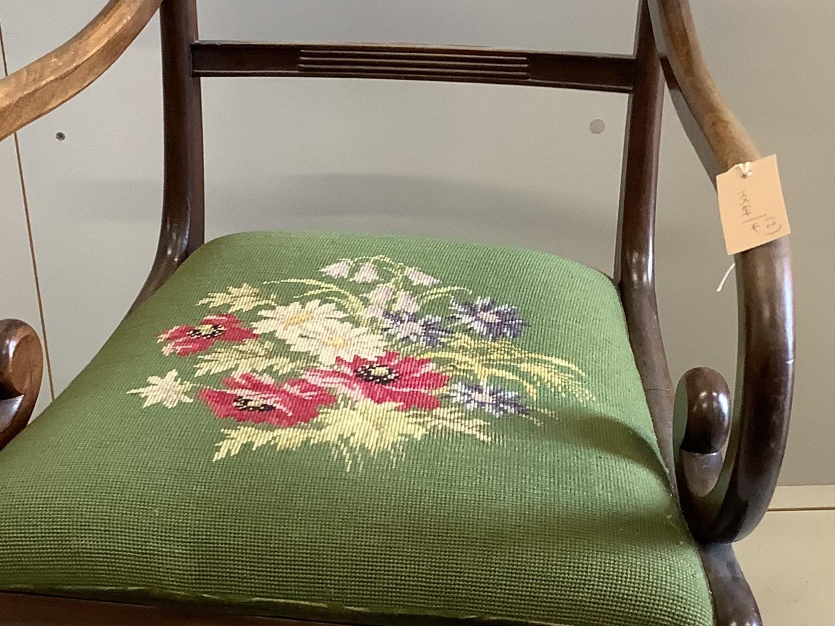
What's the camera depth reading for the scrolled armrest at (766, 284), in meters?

0.859 metres

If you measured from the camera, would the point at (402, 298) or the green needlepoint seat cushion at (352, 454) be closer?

the green needlepoint seat cushion at (352, 454)

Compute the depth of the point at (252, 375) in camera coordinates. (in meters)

1.057 metres

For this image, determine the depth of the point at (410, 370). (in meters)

1.062 metres

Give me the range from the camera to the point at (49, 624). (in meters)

0.953 metres

